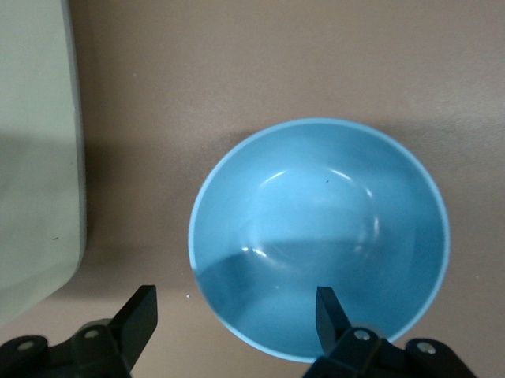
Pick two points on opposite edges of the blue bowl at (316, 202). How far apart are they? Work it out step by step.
Actual span ≈ 13.4 cm
Edges: (193, 269), (442, 204)
Span in the image = √((442 - 193)² + (269 - 204)²) = 257 px
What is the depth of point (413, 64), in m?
0.192
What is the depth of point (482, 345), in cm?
22.0
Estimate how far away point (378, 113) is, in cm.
19.9
